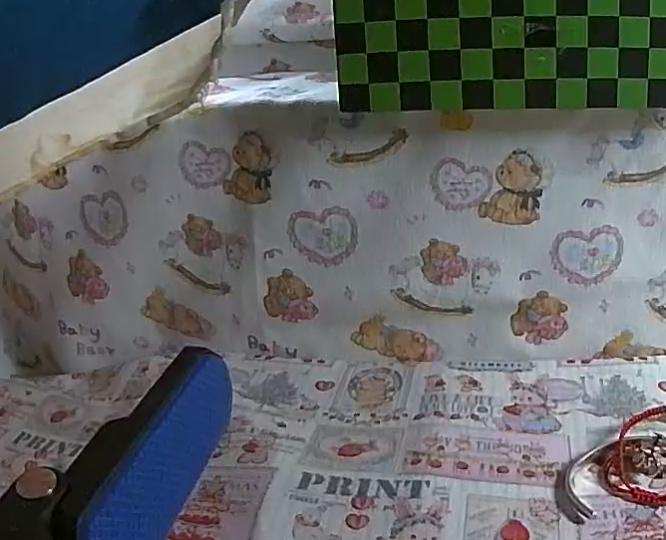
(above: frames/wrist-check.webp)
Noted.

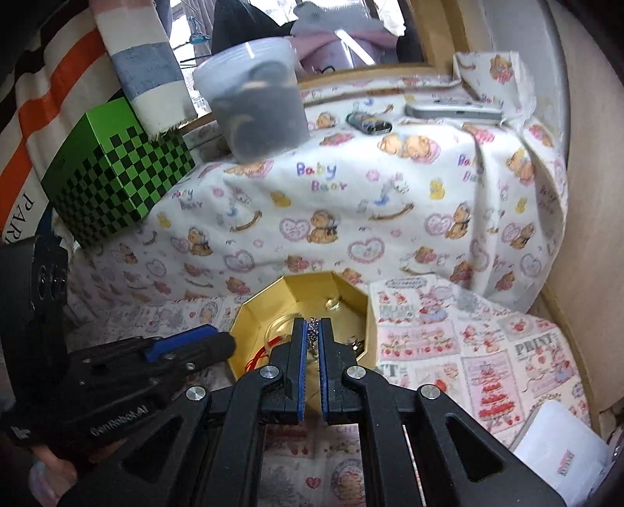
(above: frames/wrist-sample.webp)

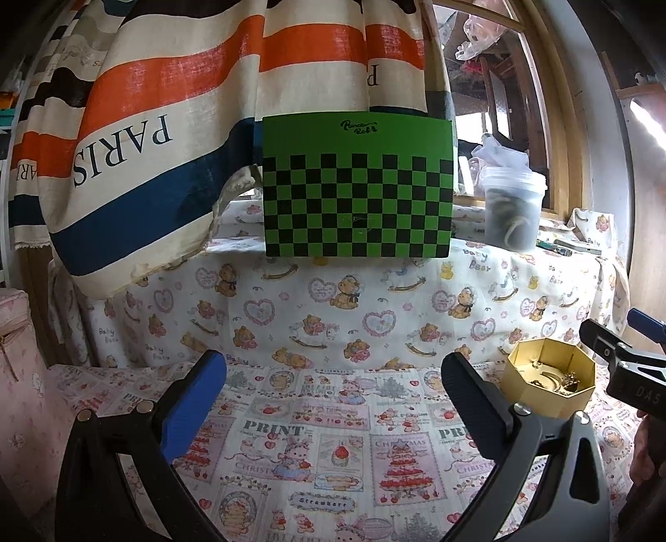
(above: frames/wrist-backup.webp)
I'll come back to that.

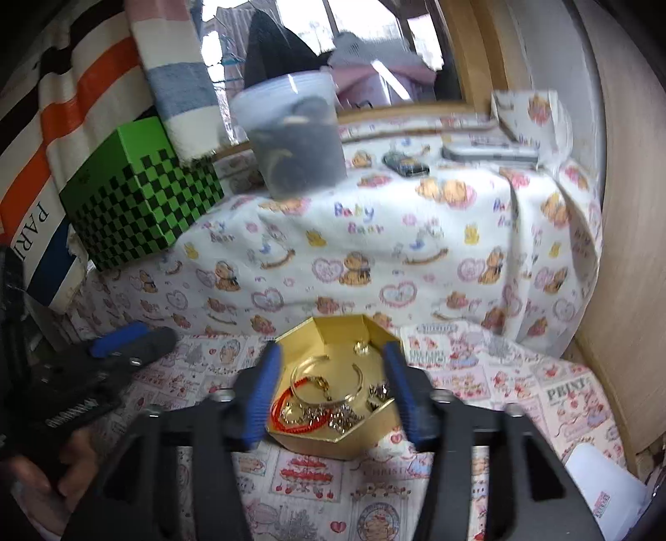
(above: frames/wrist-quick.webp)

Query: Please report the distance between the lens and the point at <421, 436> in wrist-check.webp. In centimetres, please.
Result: 26.5
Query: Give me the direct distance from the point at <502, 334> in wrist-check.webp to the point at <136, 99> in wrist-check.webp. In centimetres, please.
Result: 22.4
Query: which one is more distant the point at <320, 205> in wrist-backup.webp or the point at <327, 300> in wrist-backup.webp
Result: point at <327, 300> in wrist-backup.webp
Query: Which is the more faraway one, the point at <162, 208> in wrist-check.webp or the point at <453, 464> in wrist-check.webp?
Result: point at <162, 208> in wrist-check.webp
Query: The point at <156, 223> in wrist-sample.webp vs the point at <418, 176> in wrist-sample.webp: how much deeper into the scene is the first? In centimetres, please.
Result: 5.4
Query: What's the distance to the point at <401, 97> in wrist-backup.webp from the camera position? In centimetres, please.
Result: 26.8
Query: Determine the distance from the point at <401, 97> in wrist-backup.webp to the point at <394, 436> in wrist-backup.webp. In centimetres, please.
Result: 38.6
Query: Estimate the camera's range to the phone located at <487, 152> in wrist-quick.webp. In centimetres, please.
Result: 18.1
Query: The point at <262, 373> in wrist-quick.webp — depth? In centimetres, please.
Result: 9.1
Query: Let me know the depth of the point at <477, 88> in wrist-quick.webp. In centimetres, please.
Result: 22.4
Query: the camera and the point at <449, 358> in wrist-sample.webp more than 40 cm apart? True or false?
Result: false
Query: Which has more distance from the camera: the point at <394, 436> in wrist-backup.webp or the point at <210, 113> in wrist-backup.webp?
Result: point at <210, 113> in wrist-backup.webp
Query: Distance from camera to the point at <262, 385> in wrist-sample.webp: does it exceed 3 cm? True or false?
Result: true
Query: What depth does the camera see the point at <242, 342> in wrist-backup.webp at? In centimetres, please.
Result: 28.4
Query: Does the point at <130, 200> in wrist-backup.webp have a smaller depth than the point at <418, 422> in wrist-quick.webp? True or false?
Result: false
